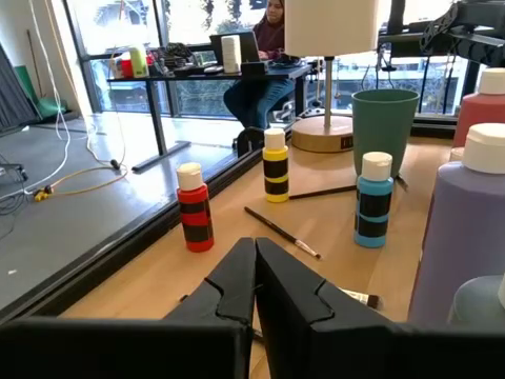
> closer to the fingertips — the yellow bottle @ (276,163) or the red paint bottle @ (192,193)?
red paint bottle
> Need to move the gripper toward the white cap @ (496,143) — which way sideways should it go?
right
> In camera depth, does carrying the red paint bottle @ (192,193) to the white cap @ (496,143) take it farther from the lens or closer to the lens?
closer
